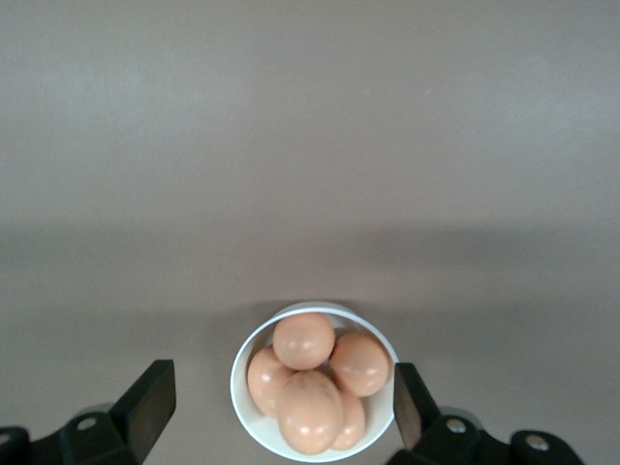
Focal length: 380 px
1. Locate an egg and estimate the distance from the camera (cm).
<303, 340>, 24.3 cm
